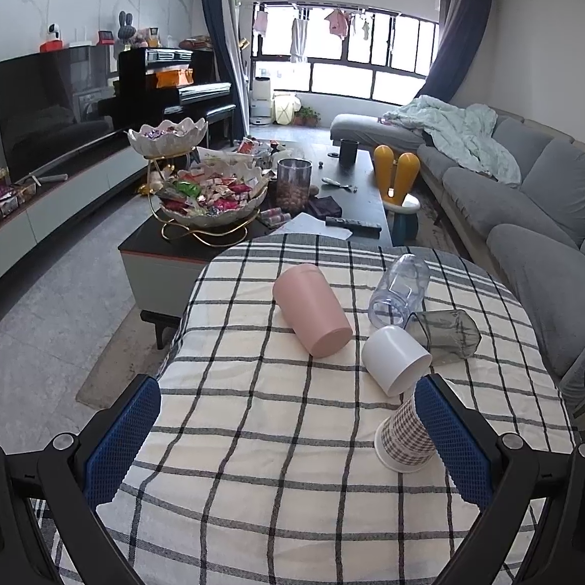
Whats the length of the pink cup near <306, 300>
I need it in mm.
I'd put the pink cup near <306, 300> at 121mm.

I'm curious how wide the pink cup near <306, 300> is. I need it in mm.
67mm

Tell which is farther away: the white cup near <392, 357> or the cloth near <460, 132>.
That would be the cloth.

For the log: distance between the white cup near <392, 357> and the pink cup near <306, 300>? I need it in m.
They're about 0.12m apart.

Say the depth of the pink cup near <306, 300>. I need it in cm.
Looks like 38cm.

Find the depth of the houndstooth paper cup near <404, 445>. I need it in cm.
About 25cm.

